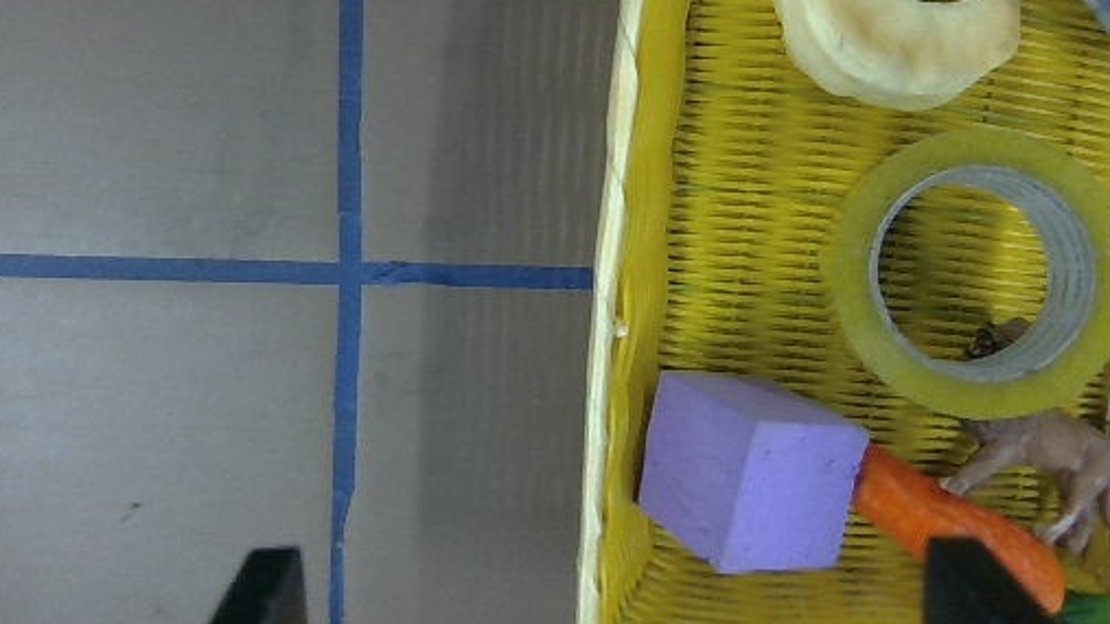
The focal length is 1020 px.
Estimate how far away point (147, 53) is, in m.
0.42
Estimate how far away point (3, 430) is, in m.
0.44
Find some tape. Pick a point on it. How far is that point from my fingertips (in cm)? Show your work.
Where the fingertips would meet: pixel (607, 566), depth ≈ 16.0 cm
Tape: pixel (1065, 202), depth ≈ 38.0 cm
Forward = object depth - fingertip depth = 38.0 - 16.0 = 22.0 cm
Right of the fingertips ≈ 18.8 cm
Down from the fingertips ≈ -5.7 cm
Straight-line distance = sqrt(forward^2 + right^2 + down^2) = sqrt(22.0^2 + 18.8^2 + (-5.7)^2) = 29.5 cm
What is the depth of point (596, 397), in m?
0.38
